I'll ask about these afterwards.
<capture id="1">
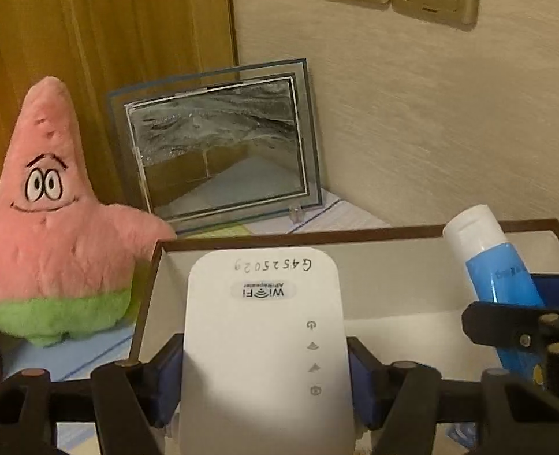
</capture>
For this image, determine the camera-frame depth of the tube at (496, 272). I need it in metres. ~0.177 meters
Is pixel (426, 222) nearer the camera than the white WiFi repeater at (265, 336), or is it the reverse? the white WiFi repeater at (265, 336)
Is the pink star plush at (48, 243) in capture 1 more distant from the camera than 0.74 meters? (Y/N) N
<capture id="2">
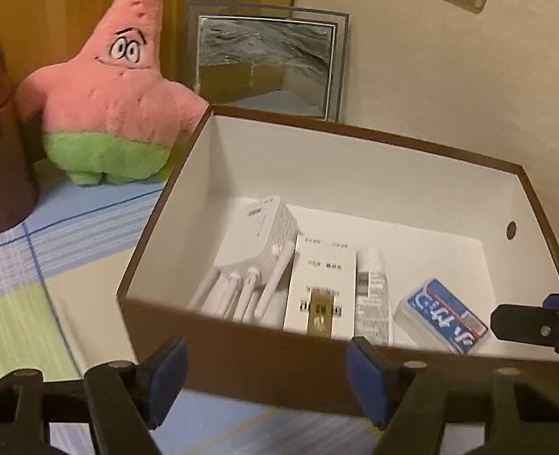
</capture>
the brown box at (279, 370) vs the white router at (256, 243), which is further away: the white router
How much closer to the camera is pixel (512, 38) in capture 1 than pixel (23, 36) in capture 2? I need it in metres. 0.102 meters
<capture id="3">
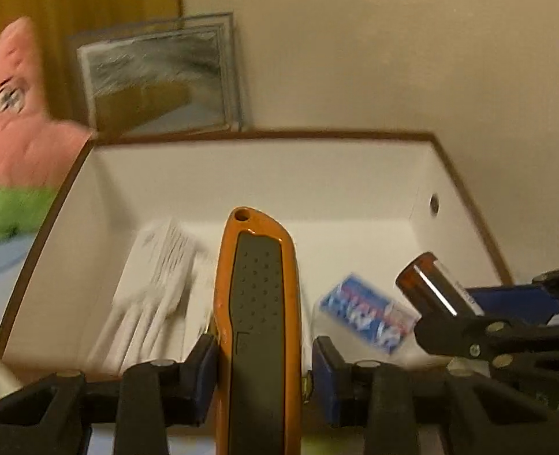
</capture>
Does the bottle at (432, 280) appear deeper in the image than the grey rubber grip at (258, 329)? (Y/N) Y
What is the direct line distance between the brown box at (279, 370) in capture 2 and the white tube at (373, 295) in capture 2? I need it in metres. ~0.147 meters
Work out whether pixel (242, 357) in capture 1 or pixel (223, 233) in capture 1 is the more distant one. pixel (223, 233) in capture 1
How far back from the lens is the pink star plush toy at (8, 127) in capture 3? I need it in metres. ~0.377 meters
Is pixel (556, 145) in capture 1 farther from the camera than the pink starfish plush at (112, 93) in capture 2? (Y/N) N
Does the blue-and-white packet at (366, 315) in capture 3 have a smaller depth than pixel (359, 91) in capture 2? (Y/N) Y
